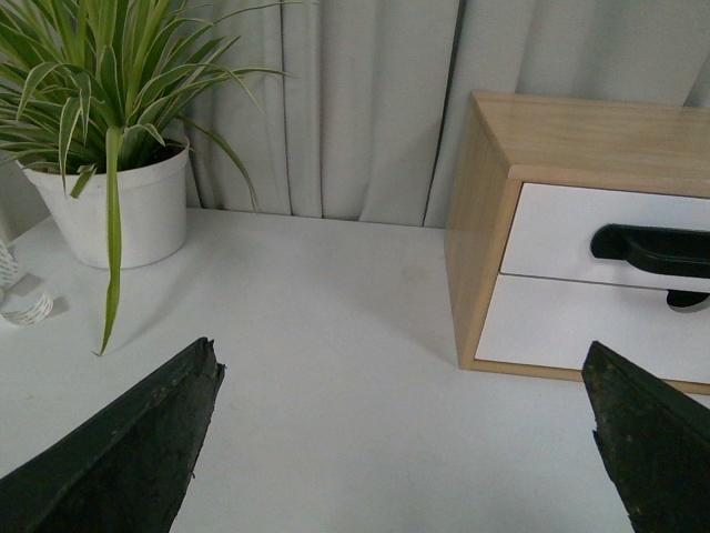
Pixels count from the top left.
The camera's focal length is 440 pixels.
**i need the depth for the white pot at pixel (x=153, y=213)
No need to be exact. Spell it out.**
Fifty-two centimetres.

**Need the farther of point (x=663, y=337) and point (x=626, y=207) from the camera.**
Point (x=663, y=337).

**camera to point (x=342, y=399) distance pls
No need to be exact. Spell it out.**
Forty centimetres.

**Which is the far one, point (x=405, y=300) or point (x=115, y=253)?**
Point (x=405, y=300).

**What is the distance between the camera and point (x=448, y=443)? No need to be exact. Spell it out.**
Thirty-seven centimetres.

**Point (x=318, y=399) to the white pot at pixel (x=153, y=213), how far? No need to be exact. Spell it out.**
Thirty centimetres.

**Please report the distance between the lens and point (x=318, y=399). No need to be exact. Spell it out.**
Forty centimetres.

